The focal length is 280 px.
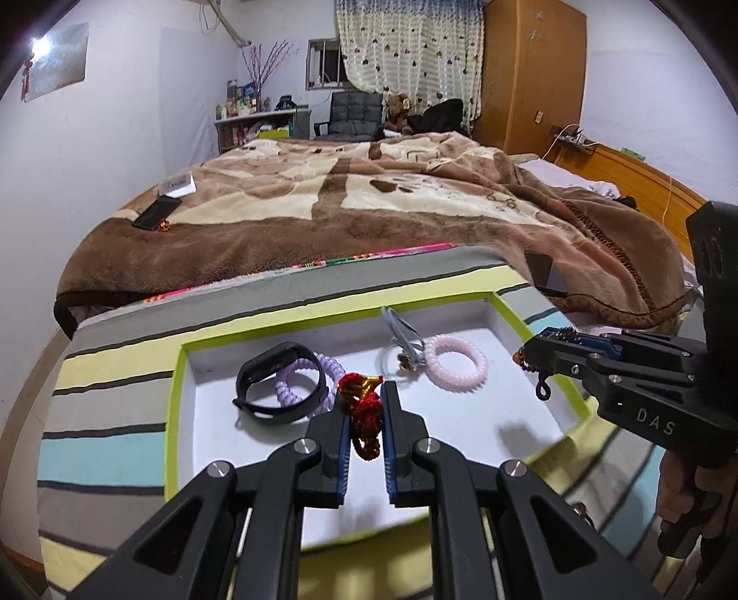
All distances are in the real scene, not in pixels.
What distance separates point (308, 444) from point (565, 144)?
6.808 ft

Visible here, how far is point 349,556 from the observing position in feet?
0.382

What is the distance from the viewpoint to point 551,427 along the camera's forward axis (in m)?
0.177

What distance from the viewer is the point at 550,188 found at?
921 mm

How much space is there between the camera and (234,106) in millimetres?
1731

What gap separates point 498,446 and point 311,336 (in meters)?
0.162

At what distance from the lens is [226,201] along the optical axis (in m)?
0.624

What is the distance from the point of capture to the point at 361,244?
515 mm

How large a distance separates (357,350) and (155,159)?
192.1 centimetres

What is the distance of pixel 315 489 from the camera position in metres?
0.060

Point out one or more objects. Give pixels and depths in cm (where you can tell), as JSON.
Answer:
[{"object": "dark beaded bracelet", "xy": [561, 335]}, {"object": "brown blanket", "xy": [369, 208], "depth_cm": 63.7}, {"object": "white box", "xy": [178, 187], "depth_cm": 64.4}, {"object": "striped cushion", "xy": [116, 416]}, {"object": "black band", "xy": [263, 383]}, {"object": "dark phone", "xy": [157, 215], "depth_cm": 55.3}]

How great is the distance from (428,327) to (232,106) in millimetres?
2617

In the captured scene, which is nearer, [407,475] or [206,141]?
[407,475]

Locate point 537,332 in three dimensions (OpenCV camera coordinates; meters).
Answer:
(0.178, 0.016, 0.255)

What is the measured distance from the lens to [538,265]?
0.524 m

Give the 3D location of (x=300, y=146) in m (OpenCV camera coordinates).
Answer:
(-0.333, -0.884, 1.251)

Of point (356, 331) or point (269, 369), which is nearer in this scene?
point (269, 369)

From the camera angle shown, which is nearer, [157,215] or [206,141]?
[157,215]
